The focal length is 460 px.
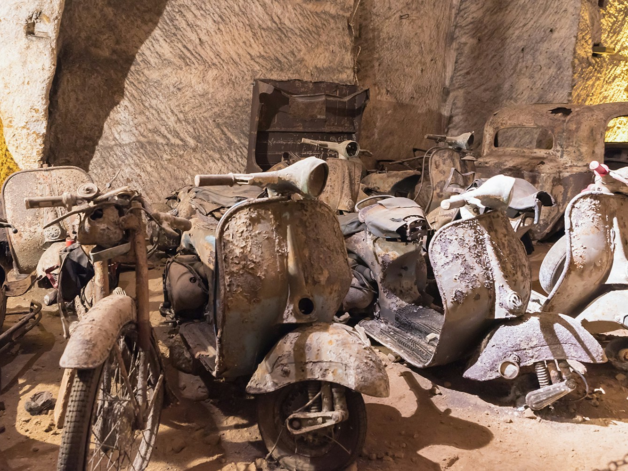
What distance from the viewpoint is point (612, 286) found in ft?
9.86

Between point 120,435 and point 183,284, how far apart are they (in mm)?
1056

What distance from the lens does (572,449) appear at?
86.7 inches

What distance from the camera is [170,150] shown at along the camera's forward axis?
554 cm

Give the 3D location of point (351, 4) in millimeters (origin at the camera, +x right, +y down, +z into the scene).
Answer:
(502, -3101, 6171)

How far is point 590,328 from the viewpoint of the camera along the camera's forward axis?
3451mm

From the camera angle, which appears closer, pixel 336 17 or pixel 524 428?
pixel 524 428

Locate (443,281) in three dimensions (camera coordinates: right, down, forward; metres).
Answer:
(0.72, 0.26, 2.59)

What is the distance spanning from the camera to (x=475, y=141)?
7.93 m

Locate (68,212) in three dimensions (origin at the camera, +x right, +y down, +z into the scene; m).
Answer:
(-0.97, -0.09, 1.77)

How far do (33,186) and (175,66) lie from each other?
8.41ft

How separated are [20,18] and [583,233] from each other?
5.36 metres

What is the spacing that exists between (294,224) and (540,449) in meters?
1.57

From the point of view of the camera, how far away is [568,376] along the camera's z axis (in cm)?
230

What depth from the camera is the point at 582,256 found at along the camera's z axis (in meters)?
2.91

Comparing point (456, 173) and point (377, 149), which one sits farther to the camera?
point (377, 149)

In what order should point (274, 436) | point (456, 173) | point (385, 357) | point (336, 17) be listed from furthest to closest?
point (336, 17) > point (456, 173) > point (385, 357) > point (274, 436)

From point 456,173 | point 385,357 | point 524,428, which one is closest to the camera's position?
point 524,428

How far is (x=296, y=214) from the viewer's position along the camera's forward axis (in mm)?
2110

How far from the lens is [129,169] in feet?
17.9

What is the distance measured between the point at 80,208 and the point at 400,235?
6.60 feet

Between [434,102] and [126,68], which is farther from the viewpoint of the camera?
[434,102]

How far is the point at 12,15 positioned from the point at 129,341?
428cm
